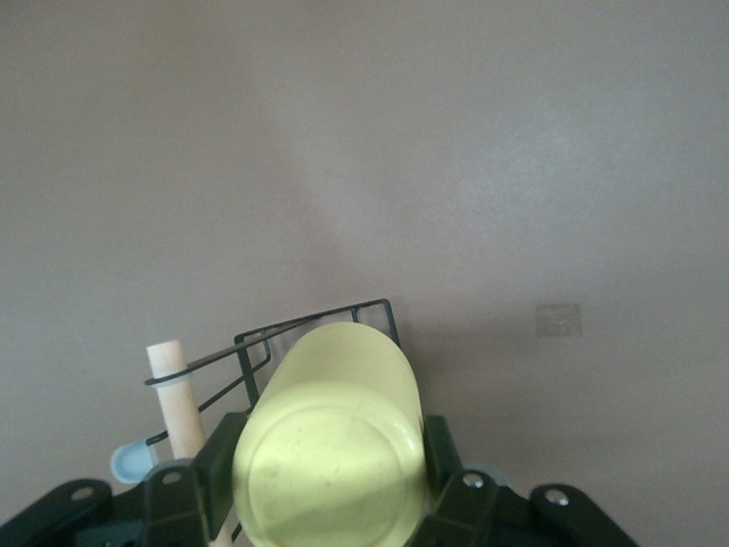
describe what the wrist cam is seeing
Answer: A black gripper holds a pale yellow-green cup with its base toward the camera, with a dark wire rack and a light-colored rod behind it against a plain greyish surface.
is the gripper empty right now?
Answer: No, it's holding something.
Find the distance between point <301, 33> and the camera.
Answer: 34.9 cm from the camera.
What's the distance to point <367, 260> from the camera position?
Answer: 34.4 cm or so.
For this image, is the camera closer to the yellow cup at <332, 446> or not, when compared with the rod at <174, 393>? Answer yes or no.
Answer: yes
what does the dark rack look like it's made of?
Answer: It looks like coated metal wire.
